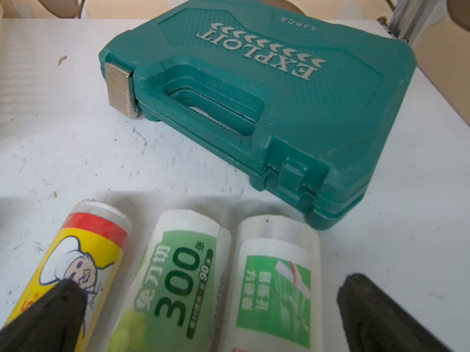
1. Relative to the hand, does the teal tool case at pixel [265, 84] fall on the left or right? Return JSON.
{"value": "right"}
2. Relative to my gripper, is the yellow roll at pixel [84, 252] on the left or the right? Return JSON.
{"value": "left"}
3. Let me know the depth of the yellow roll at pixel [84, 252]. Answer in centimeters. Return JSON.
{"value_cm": 14.3}
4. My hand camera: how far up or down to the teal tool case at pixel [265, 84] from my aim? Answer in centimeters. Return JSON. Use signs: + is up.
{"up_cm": 3.4}
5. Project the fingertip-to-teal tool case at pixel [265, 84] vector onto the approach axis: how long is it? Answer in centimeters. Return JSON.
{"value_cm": 14.7}
